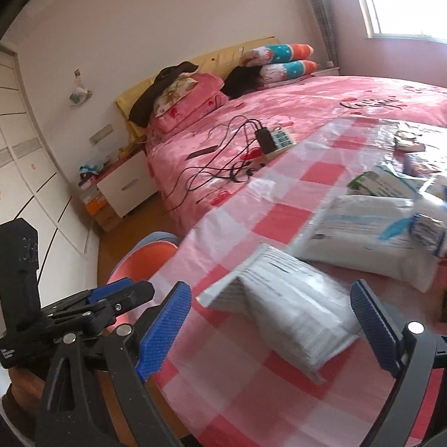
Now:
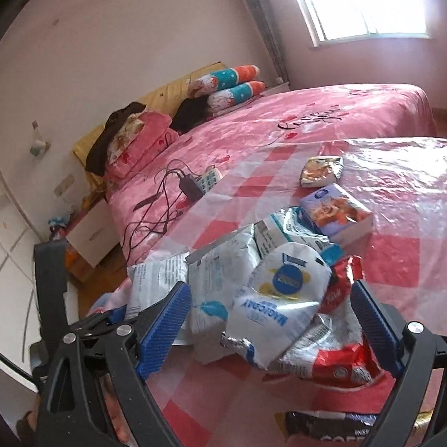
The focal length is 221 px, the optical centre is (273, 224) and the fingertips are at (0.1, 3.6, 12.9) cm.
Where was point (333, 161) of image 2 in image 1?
[417, 135]
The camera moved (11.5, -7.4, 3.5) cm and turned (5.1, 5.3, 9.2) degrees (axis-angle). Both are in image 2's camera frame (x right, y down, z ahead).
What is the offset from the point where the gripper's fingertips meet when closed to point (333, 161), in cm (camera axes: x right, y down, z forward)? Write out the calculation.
Match in image 1: (417, 135)
Lens distortion: too large to triangulate
Estimated depth ≈ 31.0 cm
Right of the camera ≈ 8.8 cm
Down from the camera ≈ -9.4 cm
Offset = (right, down, depth) - fingertips = (8.8, -9.4, 31.0) - (0.1, 3.6, 12.9) = (8.7, -13.0, 18.1) cm
Is that point where the fingertips would close? no
